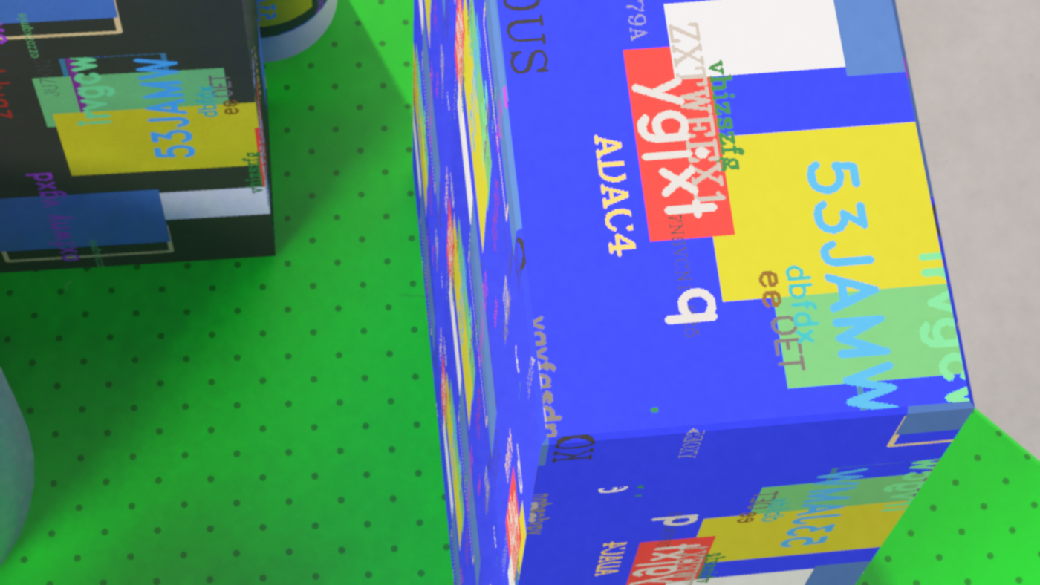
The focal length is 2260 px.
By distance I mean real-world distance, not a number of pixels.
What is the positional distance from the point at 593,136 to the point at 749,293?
0.107ft

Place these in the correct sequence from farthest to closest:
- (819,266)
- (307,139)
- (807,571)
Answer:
(307,139), (807,571), (819,266)

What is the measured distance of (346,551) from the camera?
61.9 centimetres

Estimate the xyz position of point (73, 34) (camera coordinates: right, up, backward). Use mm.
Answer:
(-104, 60, -525)

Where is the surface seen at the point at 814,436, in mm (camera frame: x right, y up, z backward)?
(42, -20, -319)

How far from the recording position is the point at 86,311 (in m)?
0.642

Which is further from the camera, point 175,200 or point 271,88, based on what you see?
point 271,88

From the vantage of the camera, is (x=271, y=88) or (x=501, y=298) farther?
(x=271, y=88)

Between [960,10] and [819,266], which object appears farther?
[960,10]

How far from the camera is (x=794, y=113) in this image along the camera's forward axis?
331 mm

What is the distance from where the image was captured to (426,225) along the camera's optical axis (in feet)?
1.994

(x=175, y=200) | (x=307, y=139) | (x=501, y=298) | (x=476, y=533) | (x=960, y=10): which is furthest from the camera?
(x=960, y=10)

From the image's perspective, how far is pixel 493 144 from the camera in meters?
0.352

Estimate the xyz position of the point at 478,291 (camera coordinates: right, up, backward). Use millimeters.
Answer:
(-8, 0, -415)

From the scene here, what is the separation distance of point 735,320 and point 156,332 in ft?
1.147

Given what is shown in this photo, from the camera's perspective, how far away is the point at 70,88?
1.799 feet

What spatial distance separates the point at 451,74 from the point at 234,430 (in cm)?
21.4

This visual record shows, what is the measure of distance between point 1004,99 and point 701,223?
4.539 feet

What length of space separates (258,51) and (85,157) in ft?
0.202

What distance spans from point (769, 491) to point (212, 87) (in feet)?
0.832

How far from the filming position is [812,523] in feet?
1.183

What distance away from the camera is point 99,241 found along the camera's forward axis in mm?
631

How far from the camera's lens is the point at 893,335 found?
1.044 ft
